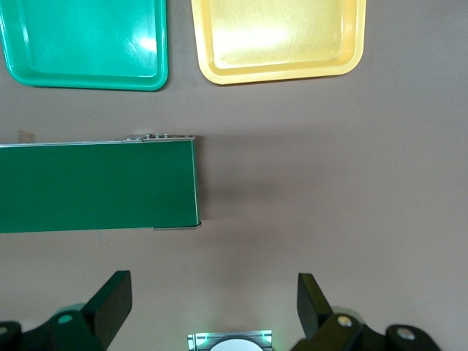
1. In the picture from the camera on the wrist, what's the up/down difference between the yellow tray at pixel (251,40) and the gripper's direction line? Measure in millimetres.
up: 247
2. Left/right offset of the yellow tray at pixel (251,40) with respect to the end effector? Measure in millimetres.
right: 39
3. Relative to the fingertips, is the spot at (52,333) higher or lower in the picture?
lower
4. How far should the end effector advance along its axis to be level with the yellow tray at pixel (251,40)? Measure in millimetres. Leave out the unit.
330
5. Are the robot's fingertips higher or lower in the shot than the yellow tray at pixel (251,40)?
lower
